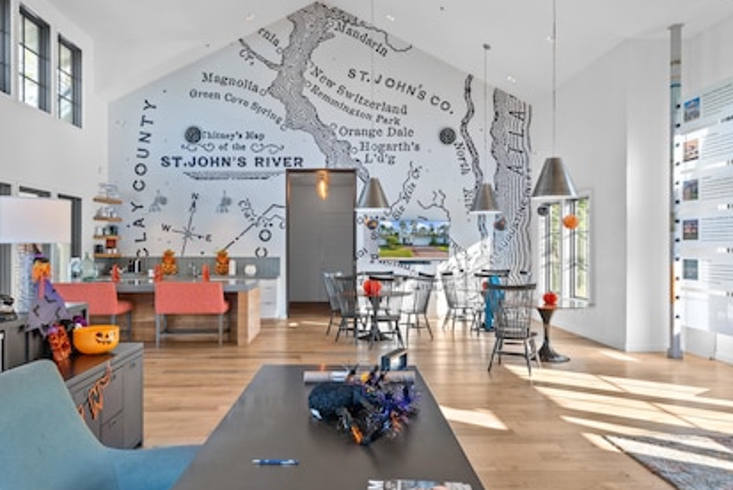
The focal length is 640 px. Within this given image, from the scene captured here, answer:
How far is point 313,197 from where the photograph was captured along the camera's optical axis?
45.3ft

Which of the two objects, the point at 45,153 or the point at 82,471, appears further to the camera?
the point at 45,153

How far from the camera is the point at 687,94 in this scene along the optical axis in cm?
774

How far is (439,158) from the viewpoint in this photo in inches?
441

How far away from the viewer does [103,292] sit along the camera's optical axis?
778cm

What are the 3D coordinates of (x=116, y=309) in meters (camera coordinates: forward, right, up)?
(7.79, -3.11, -0.80)

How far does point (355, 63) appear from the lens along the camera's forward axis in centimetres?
1122

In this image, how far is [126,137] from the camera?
35.5ft

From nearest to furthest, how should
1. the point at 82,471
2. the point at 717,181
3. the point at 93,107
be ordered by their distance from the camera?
the point at 82,471, the point at 717,181, the point at 93,107

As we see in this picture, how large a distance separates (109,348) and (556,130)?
836cm

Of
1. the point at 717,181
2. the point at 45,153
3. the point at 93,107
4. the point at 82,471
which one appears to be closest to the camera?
the point at 82,471

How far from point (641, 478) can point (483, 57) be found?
26.0 feet

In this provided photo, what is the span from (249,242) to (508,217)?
4480 millimetres

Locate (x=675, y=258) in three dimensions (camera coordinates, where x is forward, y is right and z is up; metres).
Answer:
(7.46, 3.49, -0.16)

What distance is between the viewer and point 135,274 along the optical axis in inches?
408

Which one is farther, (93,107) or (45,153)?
(93,107)

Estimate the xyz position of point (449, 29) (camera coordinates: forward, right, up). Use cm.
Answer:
(975, 122, 319)

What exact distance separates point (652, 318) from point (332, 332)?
4.22 meters

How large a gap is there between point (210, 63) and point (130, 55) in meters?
1.36

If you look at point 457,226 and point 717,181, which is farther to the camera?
point 457,226

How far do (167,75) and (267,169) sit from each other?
2.32m

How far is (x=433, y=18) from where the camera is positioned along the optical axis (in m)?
9.66

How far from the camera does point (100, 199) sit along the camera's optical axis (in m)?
10.0
